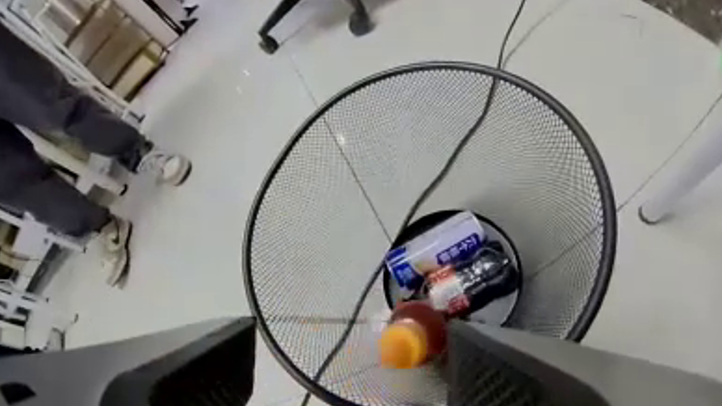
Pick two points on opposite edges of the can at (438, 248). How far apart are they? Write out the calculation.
True span ≈ 13.3 cm
Endpoints: (393, 275), (480, 225)
Span in pixels = √((480 − 393)² + (275 − 225)²) = 100 px
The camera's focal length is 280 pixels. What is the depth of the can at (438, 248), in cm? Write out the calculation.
Depth = focal length × true span / span in pixels = 280 × 13.3 / 100 = 37.2 cm
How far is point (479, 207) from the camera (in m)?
0.39
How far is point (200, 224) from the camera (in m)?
0.68
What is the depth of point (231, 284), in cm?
54.1
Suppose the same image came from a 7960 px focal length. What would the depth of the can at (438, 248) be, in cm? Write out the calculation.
Depth = focal length × true span / span in pixels = 7960 × 13.3 / 100 = 1058.7 cm
